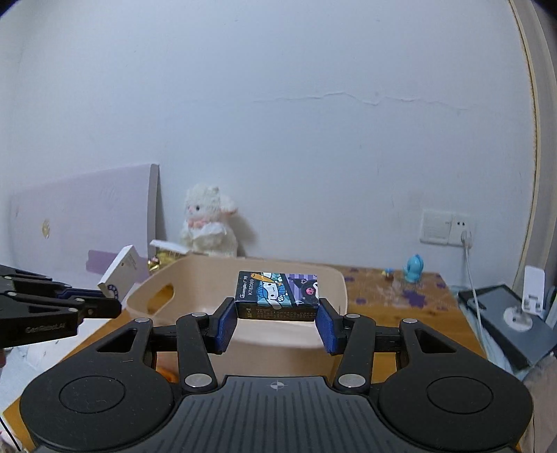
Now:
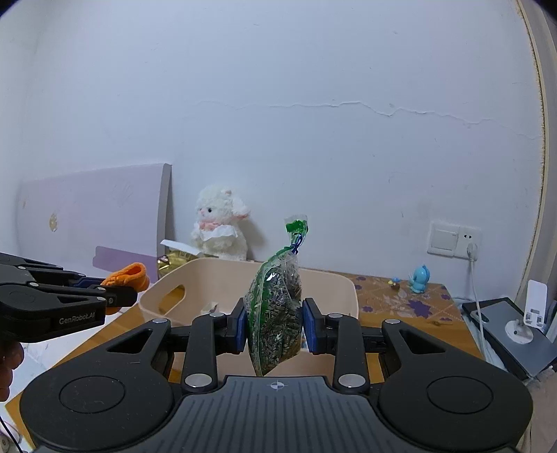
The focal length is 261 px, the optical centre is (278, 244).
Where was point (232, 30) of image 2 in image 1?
[214, 26]
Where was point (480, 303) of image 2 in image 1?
[477, 291]
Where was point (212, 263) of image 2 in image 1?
[199, 261]
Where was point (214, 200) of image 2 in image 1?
[202, 197]
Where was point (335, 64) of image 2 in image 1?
[318, 56]
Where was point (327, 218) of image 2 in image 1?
[316, 210]
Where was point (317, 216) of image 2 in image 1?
[306, 209]
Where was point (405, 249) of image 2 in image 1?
[397, 239]
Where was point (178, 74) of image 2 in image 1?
[162, 73]
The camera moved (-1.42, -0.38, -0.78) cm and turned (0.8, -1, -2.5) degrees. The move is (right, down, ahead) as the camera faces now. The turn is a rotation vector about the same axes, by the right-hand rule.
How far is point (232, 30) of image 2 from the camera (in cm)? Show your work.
Match in image 1: (214, 26)
Lens distortion: too large to triangulate
Depth ≈ 56.7 cm
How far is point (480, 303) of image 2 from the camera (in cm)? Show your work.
Match in image 1: (477, 291)
Lens distortion: too large to triangulate
Depth ≈ 56.5 cm
